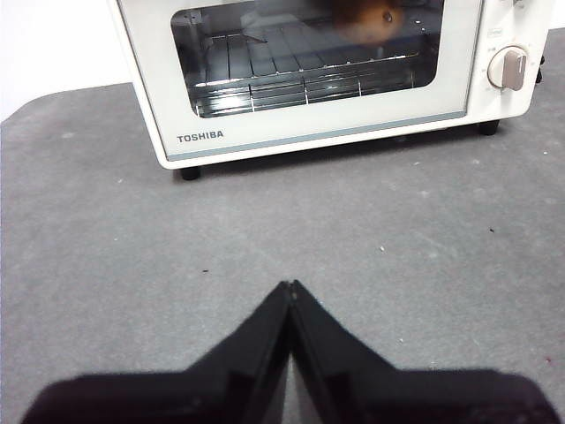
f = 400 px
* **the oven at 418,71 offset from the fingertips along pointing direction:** 28.0 centimeters
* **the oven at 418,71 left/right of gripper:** right
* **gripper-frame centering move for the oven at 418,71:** right 11.6 centimeters and up 6.3 centimeters
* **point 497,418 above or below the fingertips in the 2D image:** below
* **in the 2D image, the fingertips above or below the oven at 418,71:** below
